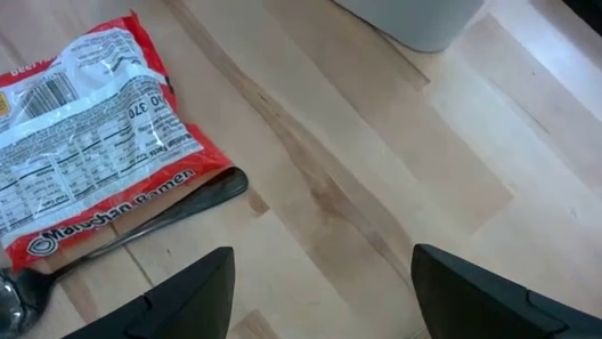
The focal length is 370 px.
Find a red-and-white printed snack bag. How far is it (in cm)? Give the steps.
Pixel: (79, 144)
Edges: (44, 61), (121, 214)
Apparent size = √((121 - 44)² + (214 - 61)²) = 171 px
Physical size ≈ 10.5 cm
Depth = focal length × physical size / apparent size = 370 × 10.5 / 171 = 22.7 cm
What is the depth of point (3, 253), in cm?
23.1
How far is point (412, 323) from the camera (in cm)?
22.7
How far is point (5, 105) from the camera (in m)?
0.22
